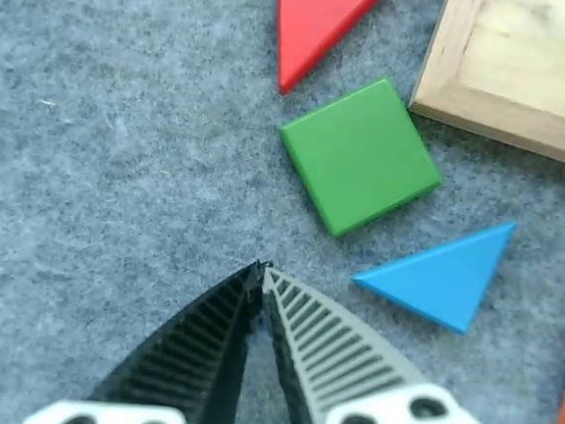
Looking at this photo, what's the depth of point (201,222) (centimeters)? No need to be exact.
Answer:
14
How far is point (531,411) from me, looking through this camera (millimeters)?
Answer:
128
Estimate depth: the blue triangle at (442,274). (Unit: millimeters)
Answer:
122
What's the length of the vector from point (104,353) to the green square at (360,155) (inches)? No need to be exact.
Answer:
4
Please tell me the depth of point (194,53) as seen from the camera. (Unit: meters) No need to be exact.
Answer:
0.14
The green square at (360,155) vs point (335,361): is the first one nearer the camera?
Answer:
no
